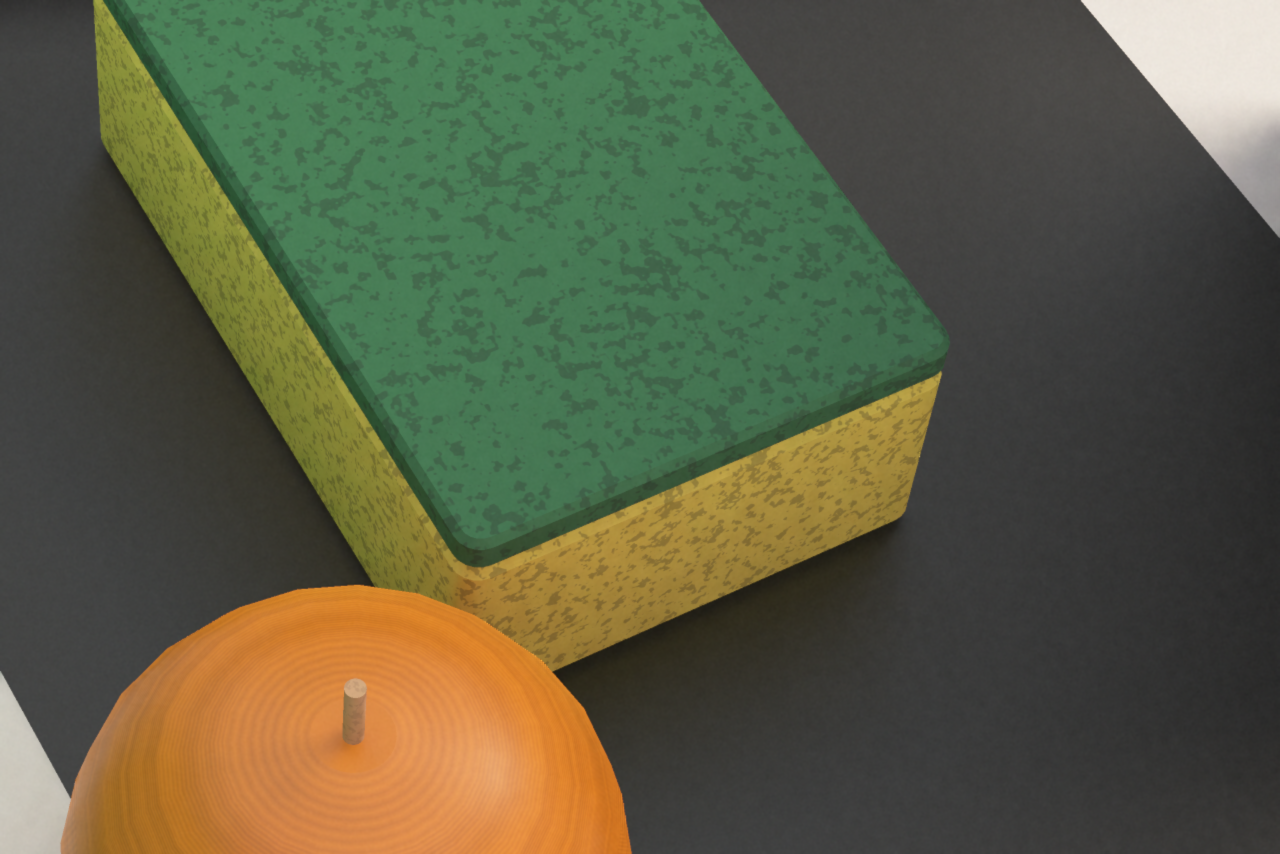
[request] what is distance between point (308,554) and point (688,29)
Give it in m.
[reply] 0.090m
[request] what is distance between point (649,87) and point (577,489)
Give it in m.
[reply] 0.068m
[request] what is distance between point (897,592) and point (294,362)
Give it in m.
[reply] 0.089m
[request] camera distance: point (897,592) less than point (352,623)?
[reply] nope
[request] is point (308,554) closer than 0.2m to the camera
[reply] nope
